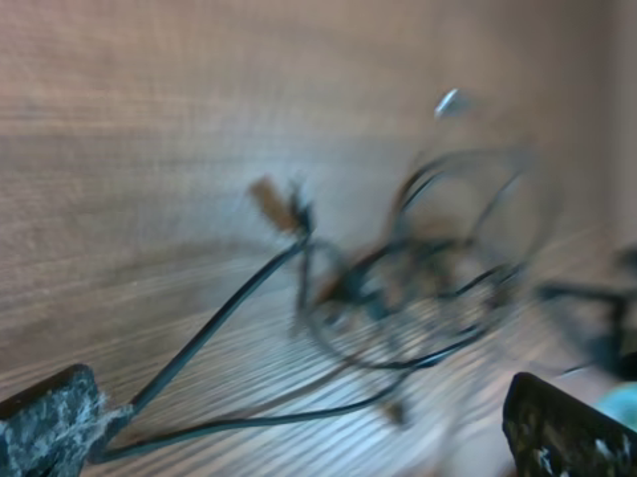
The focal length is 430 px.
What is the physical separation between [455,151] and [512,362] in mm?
236

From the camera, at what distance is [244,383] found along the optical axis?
0.687ft

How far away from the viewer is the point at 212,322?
0.196 m

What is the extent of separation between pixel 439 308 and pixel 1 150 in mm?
294

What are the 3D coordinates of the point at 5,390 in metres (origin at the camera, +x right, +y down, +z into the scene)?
(-0.105, 0.051, 0.141)

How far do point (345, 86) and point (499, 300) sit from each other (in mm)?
270

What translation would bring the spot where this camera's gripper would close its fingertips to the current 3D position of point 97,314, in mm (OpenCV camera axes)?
(-81, -5, 66)

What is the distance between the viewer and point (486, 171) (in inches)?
15.26

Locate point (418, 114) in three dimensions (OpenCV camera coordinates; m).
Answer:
(0.072, -0.089, 0.310)

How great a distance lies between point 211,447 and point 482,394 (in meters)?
0.285

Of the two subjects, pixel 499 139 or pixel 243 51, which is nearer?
pixel 243 51

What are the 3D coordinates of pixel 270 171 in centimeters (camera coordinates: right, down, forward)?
(-2.5, -3.4, 21.7)

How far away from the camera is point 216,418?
198 mm

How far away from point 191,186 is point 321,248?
86 millimetres

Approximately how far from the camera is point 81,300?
157 millimetres

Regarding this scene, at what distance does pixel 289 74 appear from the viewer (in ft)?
0.737

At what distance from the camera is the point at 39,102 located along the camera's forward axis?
14.6 centimetres

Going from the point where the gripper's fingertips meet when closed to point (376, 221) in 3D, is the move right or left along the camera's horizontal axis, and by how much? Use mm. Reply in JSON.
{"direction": "right", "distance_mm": 40}

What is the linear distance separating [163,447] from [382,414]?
0.157 metres

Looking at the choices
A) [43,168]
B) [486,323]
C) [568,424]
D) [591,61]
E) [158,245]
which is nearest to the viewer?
[568,424]

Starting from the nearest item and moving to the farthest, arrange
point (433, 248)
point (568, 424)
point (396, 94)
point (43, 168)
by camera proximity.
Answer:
point (568, 424) → point (43, 168) → point (396, 94) → point (433, 248)

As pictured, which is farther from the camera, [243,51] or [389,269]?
[389,269]

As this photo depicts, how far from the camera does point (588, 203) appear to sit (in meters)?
0.620

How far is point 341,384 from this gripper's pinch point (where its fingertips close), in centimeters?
17.4

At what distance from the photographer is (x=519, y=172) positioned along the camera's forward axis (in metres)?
0.441

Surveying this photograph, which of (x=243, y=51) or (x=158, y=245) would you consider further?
(x=243, y=51)

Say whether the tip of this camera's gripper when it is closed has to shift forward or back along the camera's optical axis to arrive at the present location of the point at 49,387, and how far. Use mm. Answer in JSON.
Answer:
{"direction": "back", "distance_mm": 18}
